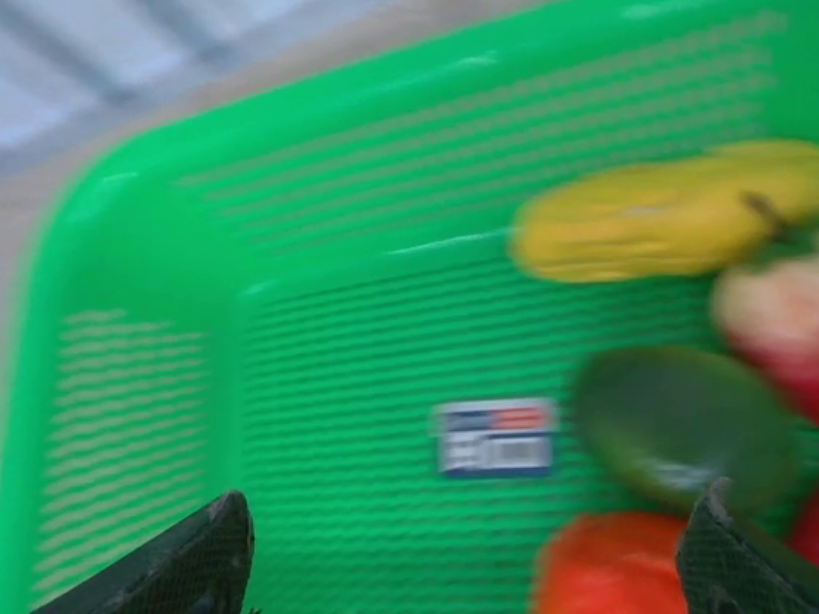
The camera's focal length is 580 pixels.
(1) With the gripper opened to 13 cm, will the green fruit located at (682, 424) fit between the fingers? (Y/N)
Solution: Y
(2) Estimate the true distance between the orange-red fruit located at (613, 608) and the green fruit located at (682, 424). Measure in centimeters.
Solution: 6.0 cm
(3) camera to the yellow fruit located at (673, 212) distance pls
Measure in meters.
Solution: 0.212 m
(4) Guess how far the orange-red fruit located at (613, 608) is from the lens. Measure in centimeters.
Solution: 16.8 cm
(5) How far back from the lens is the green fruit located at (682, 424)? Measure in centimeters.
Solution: 18.4 cm
